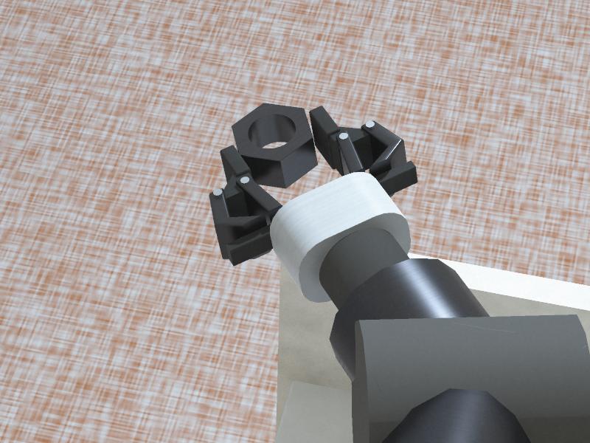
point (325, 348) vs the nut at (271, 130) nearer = nut at (271, 130)
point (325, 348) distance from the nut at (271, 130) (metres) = 0.29
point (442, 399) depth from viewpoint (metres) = 0.85
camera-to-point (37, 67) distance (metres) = 2.47
